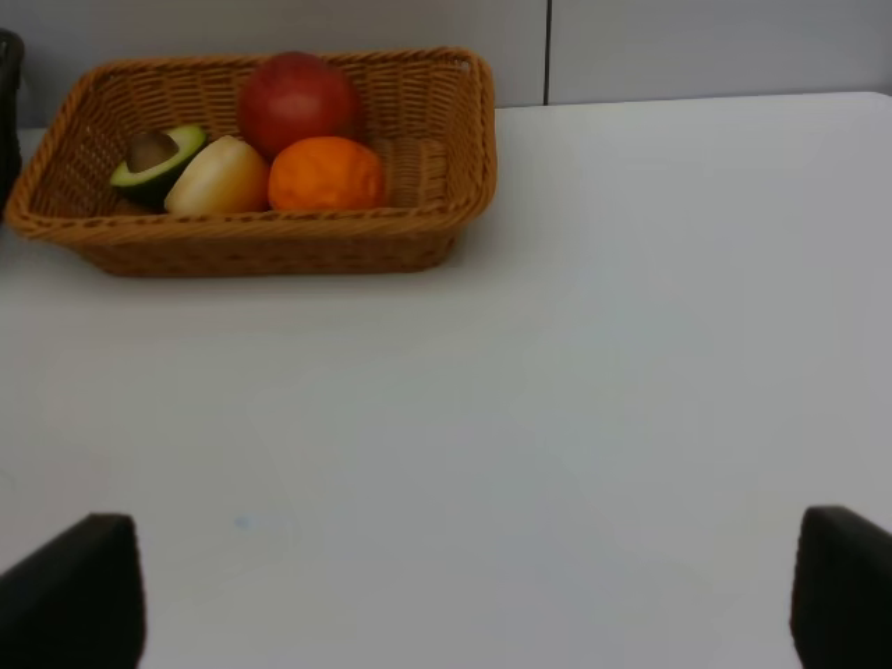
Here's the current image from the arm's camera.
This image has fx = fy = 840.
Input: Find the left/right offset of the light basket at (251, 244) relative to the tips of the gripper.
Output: Approximately 116 millimetres to the left.
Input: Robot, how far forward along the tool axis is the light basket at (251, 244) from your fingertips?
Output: I'd say 379 millimetres.
